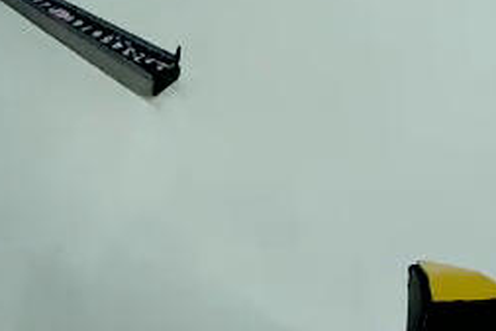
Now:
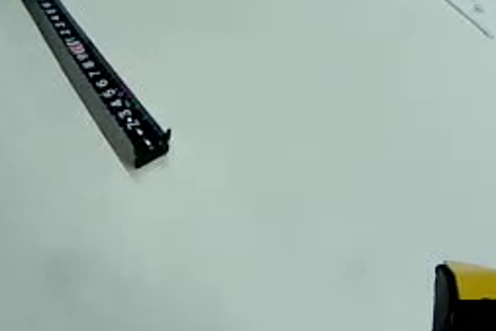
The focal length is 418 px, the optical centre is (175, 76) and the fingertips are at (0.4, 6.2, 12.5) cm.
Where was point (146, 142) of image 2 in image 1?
[158, 68]
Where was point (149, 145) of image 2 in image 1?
[163, 70]
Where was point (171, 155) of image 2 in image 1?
[183, 79]
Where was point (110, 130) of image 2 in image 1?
[116, 68]
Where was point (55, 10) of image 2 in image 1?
out of view
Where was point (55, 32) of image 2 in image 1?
[33, 7]
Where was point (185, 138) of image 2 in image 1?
[188, 65]
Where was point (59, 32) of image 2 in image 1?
[38, 6]
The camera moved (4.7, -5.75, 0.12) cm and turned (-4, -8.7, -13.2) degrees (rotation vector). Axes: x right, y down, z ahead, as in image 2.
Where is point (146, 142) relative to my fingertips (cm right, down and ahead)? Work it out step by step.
In image 1: (158, 68)
Lens distortion: small
Corrected for the turn = (158, 68) rotated by (4, 8.7, 13.2) degrees = (227, 42)
Shift in y = 42 − 142 = -100 px
Pixels from centre = 42 − 76 = -34 px
Depth = (focal length × move down − pixels from centre × move ahead) ÷ shift = (418 × (-5.75) − (-34) × 0.12) ÷ (-100) = (-2403.5 − (-4.08)) ÷ (-100) = -2399.42 ÷ (-100) = 24.0 cm
Right of the camera = (x − centre x) × depth ÷ focal length = (146 − 175) × 24.0 ÷ 418 = -1.7 cm
Down from the camera = (y − centre y) × depth ÷ focal length = (142 − 76) × 24.0 ÷ 418 = 3.8 cm
Offset = (right, down, depth) − fingertips = (-1.7, 3.8, 24.0) − (0.4, 6.2, 12.5) = (-2.1, -2.4, 11.5) cm
If I closed now, would that point be between the fingertips? no
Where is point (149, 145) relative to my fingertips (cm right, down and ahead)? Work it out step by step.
In image 1: (163, 70)
Lens distortion: small
Corrected for the turn = (163, 70) rotated by (4, 8.7, 13.2) degrees = (231, 46)
Shift in y = 46 − 145 = -99 px
Pixels from centre = 46 − 76 = -30 px
Depth = (focal length × move down − pixels from centre × move ahead) ÷ shift = (418 × (-5.75) − (-30) × 0.12) ÷ (-99) = (-2403.5 − (-3.6)) ÷ (-99) = -2399.9 ÷ (-99) = 24.2 cm
Right of the camera = (x − centre x) × depth ÷ focal length = (149 − 175) × 24.2 ÷ 418 = -1.5 cm
Down from the camera = (y − centre y) × depth ÷ focal length = (145 − 76) × 24.2 ÷ 418 = 4.0 cm
Offset = (right, down, depth) − fingertips = (-1.5, 4.0, 24.2) − (0.4, 6.2, 12.5) = (-1.9, -2.2, 11.7) cm
If I closed now, would that point be between the fingertips? no
